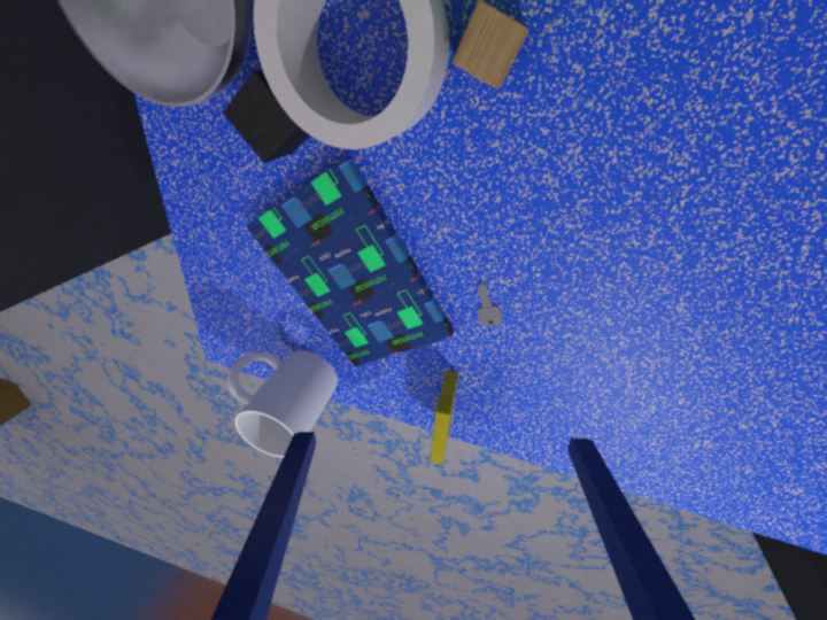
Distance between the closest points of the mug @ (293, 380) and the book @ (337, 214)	3.9 cm
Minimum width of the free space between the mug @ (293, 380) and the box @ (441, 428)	12.6 cm
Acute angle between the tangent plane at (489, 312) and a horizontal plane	1°
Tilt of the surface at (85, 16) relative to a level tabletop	80°
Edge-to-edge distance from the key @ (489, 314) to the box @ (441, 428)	6.7 cm
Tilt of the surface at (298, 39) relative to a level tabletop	90°
